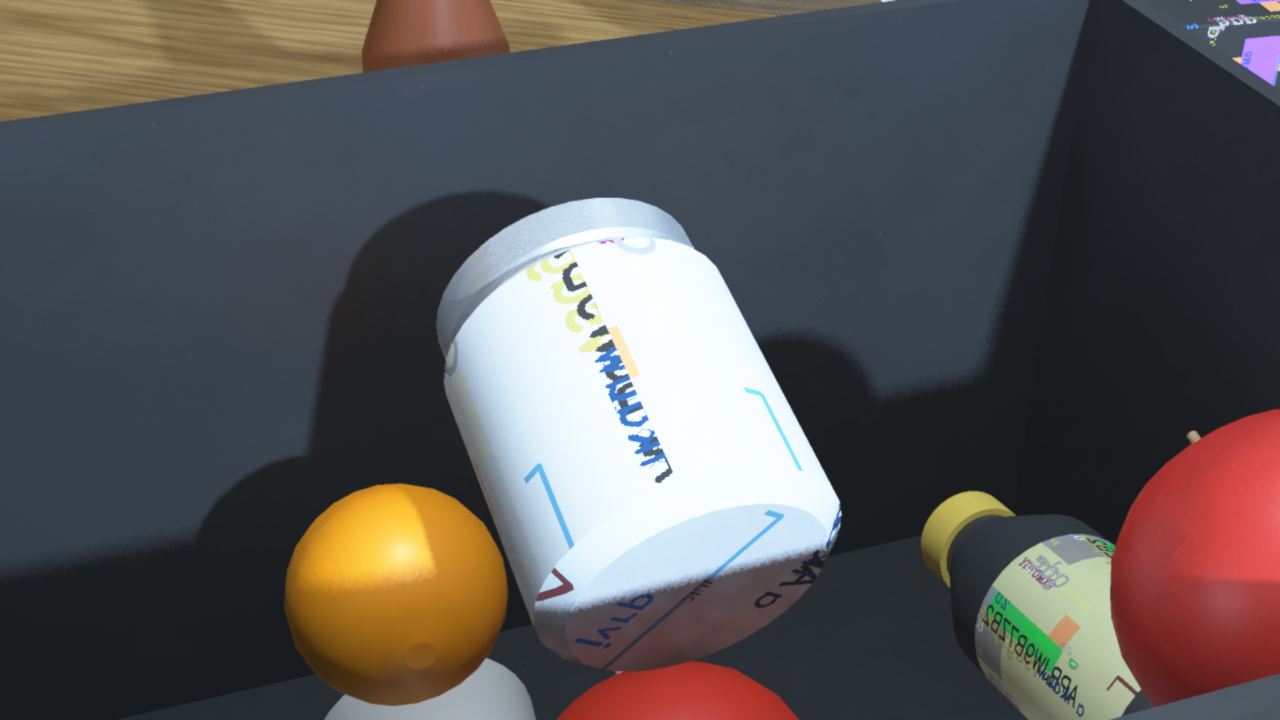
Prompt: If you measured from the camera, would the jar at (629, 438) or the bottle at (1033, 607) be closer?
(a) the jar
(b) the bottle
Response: a

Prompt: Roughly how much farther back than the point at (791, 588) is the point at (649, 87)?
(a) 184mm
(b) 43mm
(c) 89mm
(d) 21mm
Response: c

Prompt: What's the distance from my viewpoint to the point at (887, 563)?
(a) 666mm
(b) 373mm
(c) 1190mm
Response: a

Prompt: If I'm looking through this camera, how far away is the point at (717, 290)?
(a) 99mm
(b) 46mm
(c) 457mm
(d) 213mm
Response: c

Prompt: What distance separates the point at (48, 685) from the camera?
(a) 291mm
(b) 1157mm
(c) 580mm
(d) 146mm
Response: c

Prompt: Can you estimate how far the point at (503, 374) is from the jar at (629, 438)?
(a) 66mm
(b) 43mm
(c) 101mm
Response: b

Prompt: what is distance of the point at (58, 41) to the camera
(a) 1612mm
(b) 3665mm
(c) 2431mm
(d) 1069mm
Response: d

